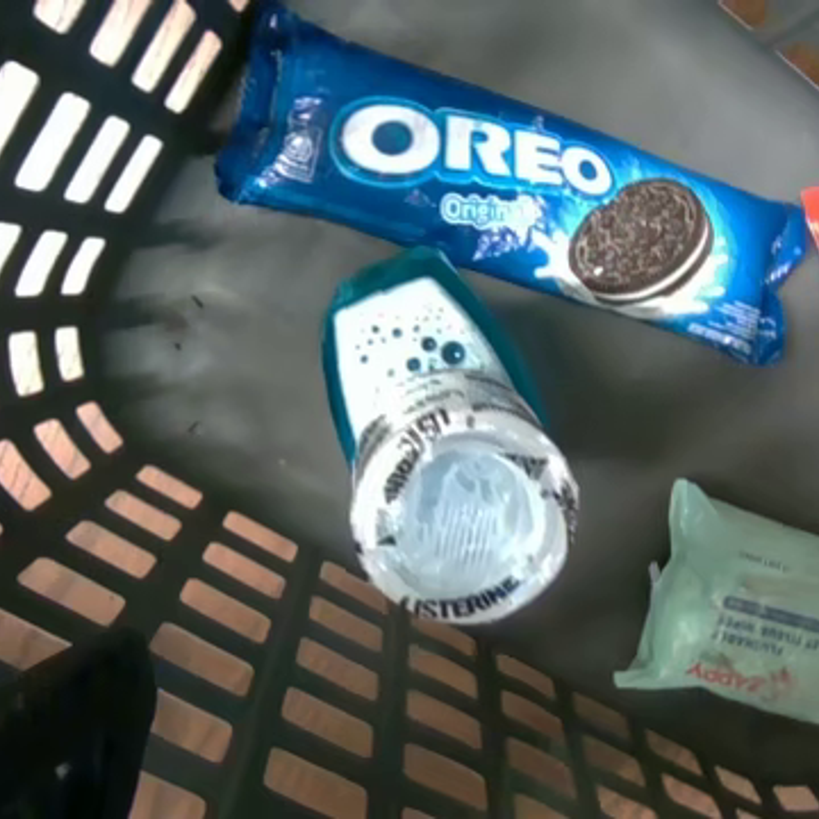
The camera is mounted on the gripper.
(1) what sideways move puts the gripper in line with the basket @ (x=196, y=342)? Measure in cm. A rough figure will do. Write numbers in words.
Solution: Left: ten centimetres.
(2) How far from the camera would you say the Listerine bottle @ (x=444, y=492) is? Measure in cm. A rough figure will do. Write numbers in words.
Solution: Ten centimetres.
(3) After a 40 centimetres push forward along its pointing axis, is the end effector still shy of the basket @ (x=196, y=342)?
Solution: No.
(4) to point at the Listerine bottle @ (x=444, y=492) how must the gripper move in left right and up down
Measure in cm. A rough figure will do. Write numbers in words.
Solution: Left: one centimetre, up: two centimetres.
